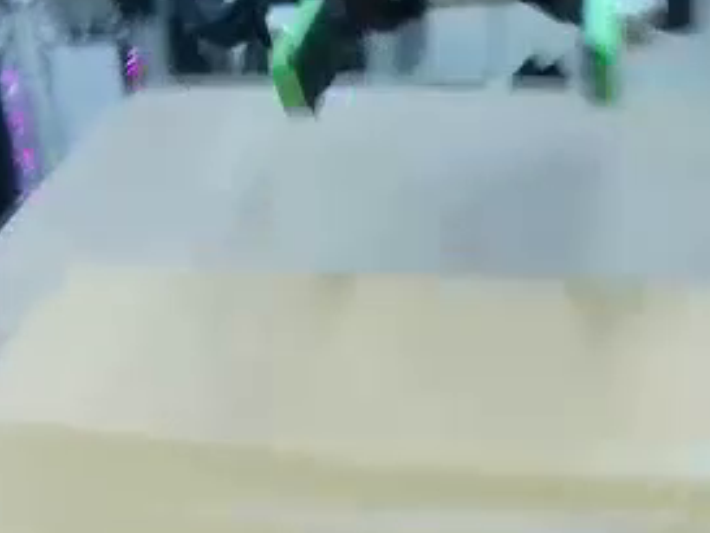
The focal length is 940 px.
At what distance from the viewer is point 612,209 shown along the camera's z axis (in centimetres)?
59.6

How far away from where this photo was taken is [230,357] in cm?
32.6

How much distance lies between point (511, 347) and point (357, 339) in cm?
5.4

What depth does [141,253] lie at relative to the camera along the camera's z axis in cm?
58.4

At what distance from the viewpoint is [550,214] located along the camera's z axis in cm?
59.1

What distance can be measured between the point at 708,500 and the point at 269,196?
16.86 inches

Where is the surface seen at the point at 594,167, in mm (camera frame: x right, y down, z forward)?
(167, -70, 644)

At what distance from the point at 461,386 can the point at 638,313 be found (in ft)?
0.25

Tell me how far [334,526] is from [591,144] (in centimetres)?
48.2

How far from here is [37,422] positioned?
302 mm

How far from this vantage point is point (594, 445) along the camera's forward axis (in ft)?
0.91

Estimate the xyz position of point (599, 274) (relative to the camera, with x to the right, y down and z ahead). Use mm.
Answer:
(140, 4, 529)

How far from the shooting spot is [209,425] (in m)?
0.30

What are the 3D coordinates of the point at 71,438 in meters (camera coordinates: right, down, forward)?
(-0.093, 0.055, 0.295)

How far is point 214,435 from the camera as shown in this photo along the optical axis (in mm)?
294

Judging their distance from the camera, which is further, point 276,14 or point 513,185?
point 513,185

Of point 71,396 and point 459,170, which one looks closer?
point 71,396

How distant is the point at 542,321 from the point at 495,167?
334 mm

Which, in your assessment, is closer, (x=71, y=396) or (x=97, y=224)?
(x=71, y=396)

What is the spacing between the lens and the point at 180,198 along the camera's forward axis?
0.64 m

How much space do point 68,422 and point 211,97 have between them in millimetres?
530
